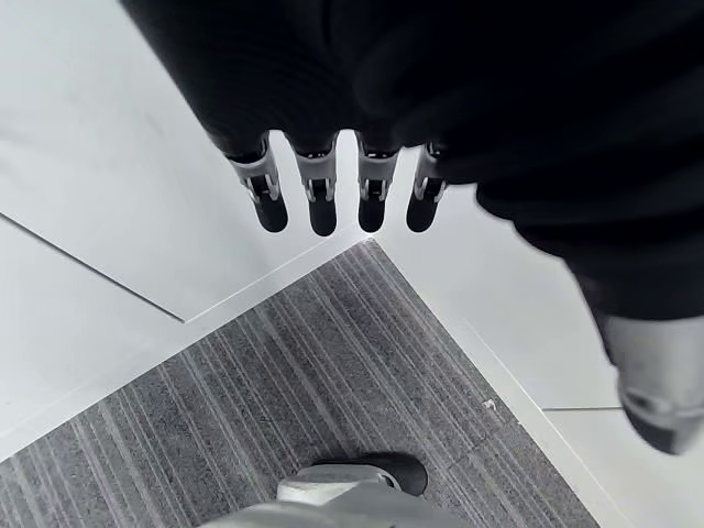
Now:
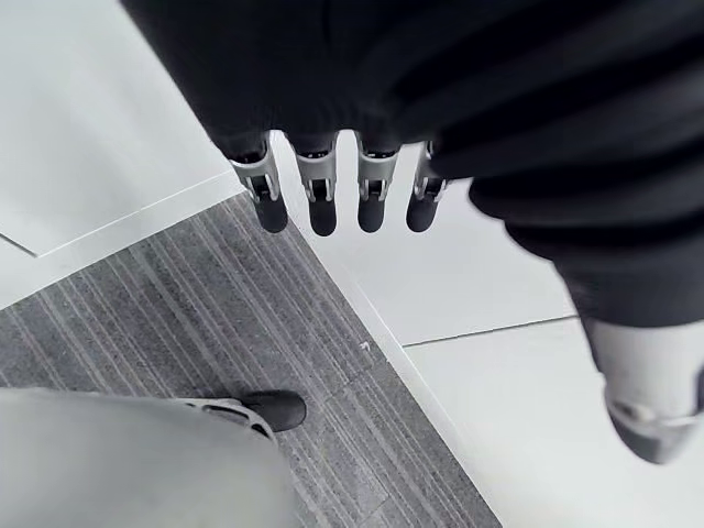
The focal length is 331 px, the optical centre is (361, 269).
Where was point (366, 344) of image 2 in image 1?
[491, 403]
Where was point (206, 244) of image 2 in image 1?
[319, 300]
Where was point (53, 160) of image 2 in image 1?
[203, 240]
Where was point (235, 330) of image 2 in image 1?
[349, 385]
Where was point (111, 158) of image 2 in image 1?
[247, 233]
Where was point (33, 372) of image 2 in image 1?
[176, 424]
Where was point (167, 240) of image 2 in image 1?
[285, 298]
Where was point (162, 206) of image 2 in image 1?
[283, 268]
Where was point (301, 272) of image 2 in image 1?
[411, 322]
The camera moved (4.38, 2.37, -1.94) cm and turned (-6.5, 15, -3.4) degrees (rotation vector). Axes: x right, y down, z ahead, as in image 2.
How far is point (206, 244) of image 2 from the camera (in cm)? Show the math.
In image 1: (319, 300)
Lens distortion: small
With the camera's turn undone = (319, 300) rotated by (6.5, -15, 3.4) degrees = (225, 258)
Parallax in x = 225 - 206 = 19 px
Pixels from centre = 225 - 361 = -136 px
Depth = (focal length * move right - pixels from centre * move ahead) / parallax = (331 * 4.38 - (-136) * (-1.94)) / 19 = (1449.78 - 263.84) / 19 = 1185.94 / 19 = 62.4 cm
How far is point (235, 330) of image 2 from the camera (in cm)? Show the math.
In image 1: (349, 385)
Lens distortion: small
With the camera's turn undone = (349, 385) rotated by (6.5, -15, 3.4) degrees = (255, 345)
Parallax in x = 255 - 235 = 20 px
Pixels from centre = 255 - 361 = -106 px
Depth = (focal length * move right - pixels from centre * move ahead) / parallax = (331 * 4.38 - (-106) * (-1.94)) / 20 = (1449.78 - 205.64) / 20 = 1244.14 / 20 = 62.2 cm
